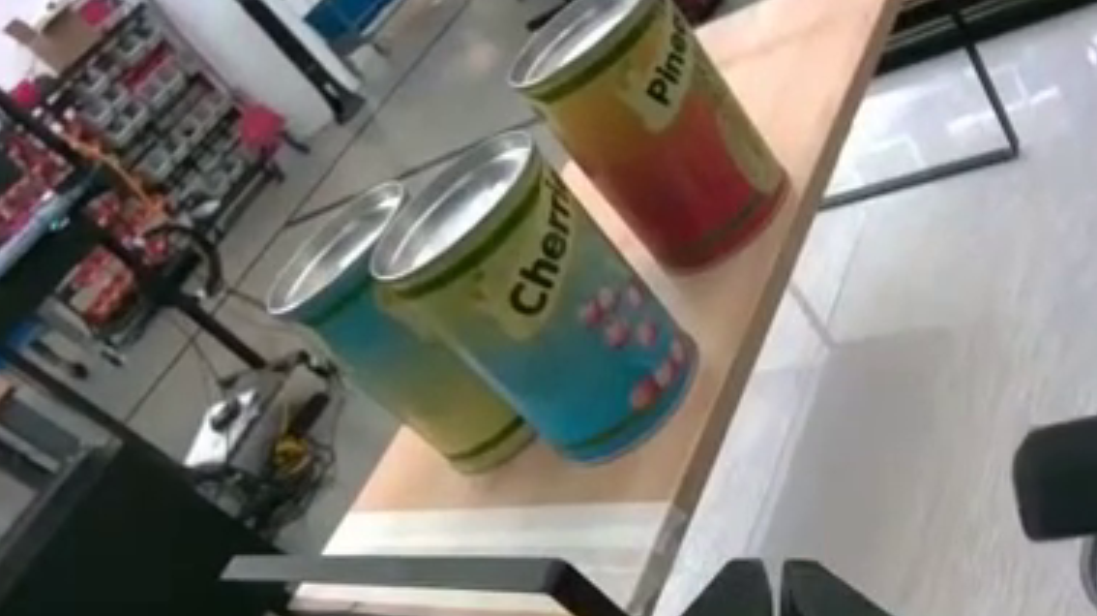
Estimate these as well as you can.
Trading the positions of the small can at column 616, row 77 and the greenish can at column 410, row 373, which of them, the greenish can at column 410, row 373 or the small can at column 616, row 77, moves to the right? the greenish can
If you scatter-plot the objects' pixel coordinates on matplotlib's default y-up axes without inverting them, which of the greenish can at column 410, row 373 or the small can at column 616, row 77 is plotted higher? the greenish can
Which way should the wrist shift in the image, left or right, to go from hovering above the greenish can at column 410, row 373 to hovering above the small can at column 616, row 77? right
